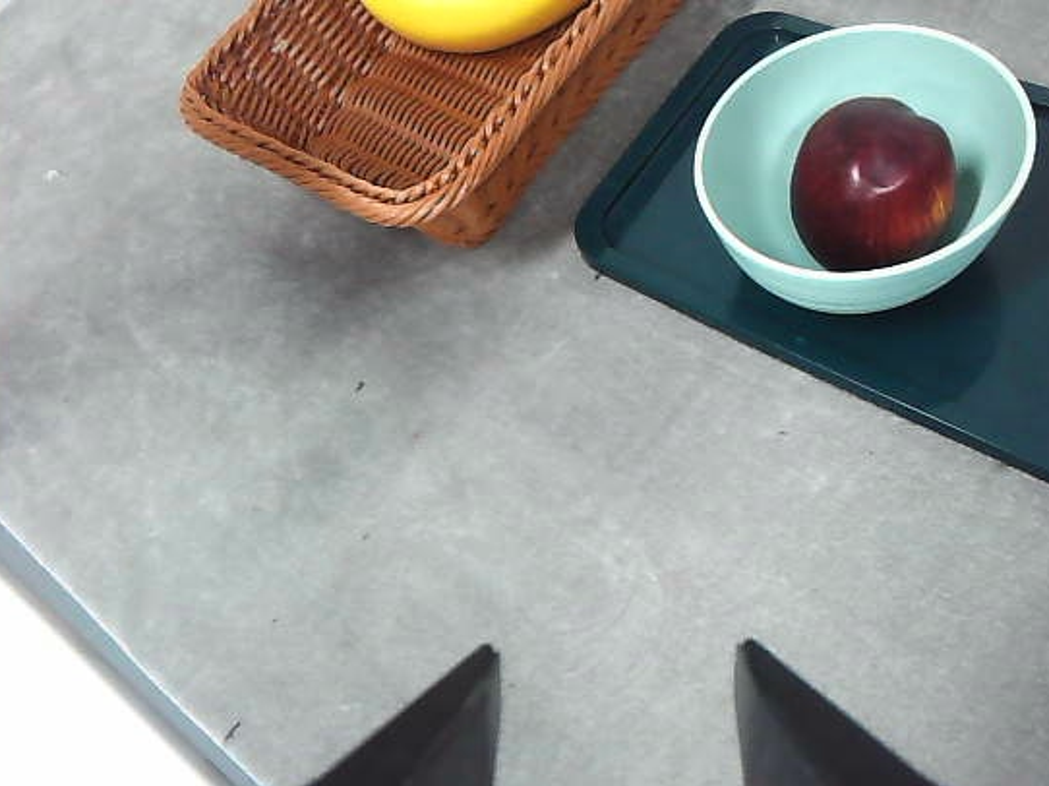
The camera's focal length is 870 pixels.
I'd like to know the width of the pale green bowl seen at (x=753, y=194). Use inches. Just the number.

4.7

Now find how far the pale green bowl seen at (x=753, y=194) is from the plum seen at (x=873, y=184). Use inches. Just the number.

2.4

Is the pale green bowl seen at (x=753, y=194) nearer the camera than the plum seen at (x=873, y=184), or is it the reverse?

plum

